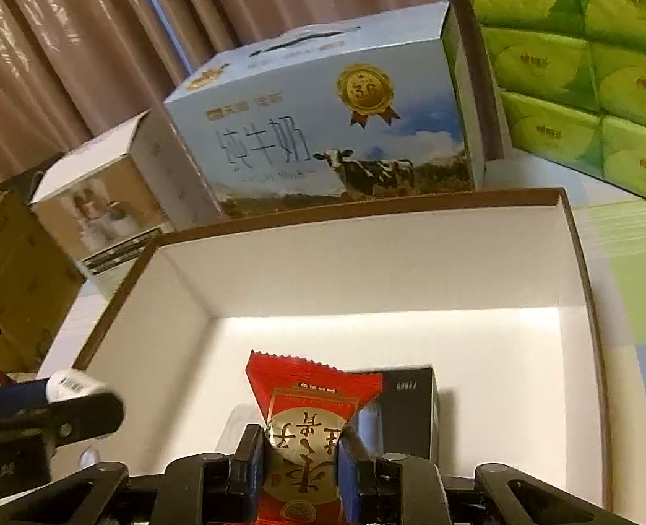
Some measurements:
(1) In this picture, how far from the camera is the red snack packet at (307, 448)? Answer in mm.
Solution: 118 mm
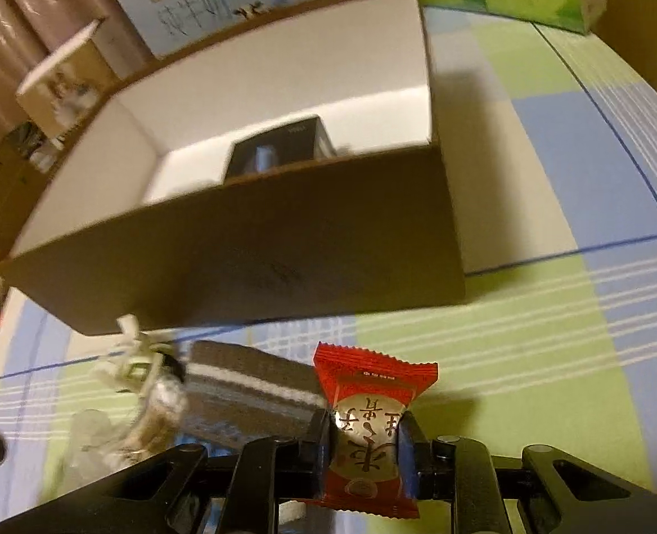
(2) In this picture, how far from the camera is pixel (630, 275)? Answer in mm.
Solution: 204 mm
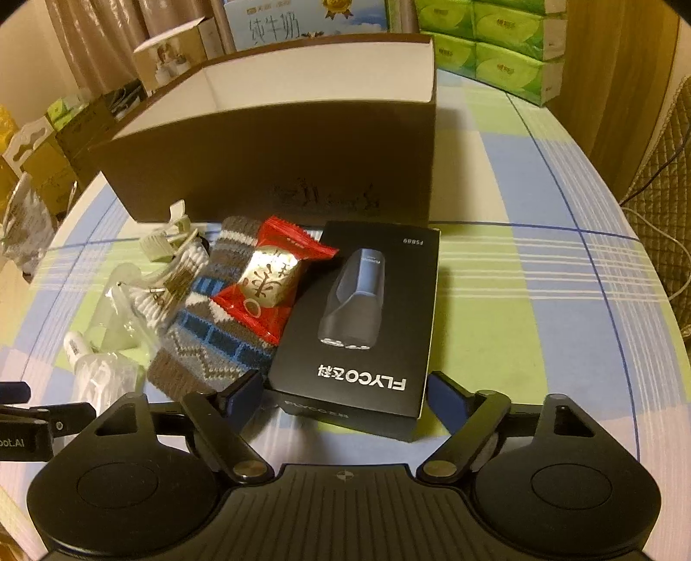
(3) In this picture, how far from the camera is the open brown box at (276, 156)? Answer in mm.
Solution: 216 mm
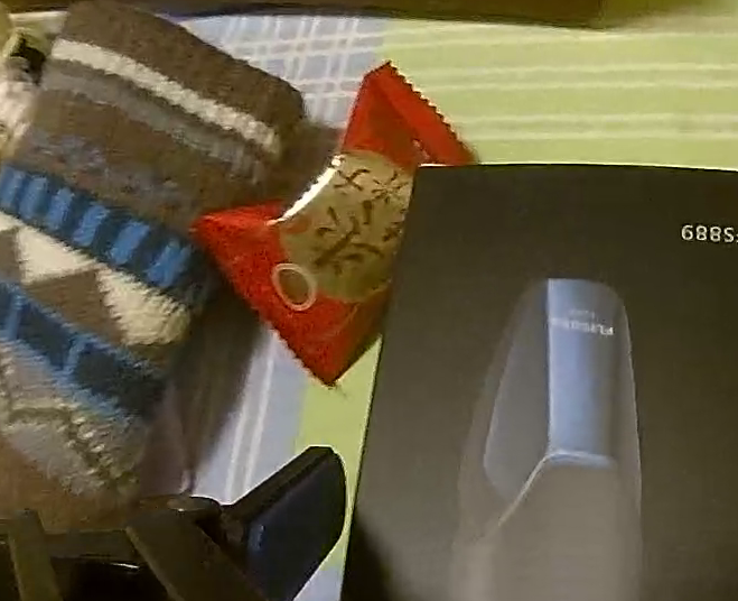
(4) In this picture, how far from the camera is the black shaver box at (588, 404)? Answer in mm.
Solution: 125 mm
